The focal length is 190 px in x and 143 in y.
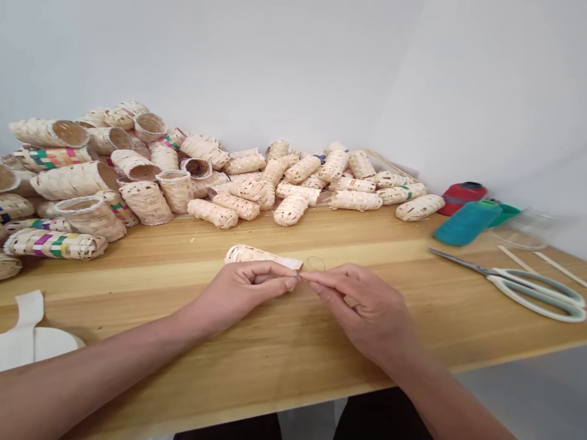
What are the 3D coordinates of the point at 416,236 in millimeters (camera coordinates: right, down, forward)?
(242, 44, 426)

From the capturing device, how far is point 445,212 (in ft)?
1.649

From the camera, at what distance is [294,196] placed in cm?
44.8

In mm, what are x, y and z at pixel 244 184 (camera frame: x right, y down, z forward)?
(-102, -95, 385)

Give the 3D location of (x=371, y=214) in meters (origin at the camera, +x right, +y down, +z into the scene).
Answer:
(0.180, -0.016, 0.492)

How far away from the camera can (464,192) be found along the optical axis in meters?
0.469

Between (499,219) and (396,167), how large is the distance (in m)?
0.327

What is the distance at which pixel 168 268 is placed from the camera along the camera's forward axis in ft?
0.910

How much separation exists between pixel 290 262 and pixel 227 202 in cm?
23.6

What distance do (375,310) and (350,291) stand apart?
25 millimetres

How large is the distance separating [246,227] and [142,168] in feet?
1.003

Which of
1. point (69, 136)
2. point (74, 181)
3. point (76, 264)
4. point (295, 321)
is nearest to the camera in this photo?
point (295, 321)

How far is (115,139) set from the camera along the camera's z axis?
0.398m

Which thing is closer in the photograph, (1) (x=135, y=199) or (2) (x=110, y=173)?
(1) (x=135, y=199)

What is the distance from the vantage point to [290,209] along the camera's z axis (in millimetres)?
396

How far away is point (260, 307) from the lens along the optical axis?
0.243 meters

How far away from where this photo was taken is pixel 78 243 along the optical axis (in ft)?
0.839

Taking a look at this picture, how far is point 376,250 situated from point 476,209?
172 mm

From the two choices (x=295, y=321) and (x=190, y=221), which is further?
(x=190, y=221)

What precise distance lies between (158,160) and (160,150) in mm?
42

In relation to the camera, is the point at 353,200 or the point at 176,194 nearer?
the point at 176,194

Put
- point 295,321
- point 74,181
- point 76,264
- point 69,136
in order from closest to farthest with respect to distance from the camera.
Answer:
point 295,321
point 76,264
point 74,181
point 69,136

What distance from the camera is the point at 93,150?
360mm
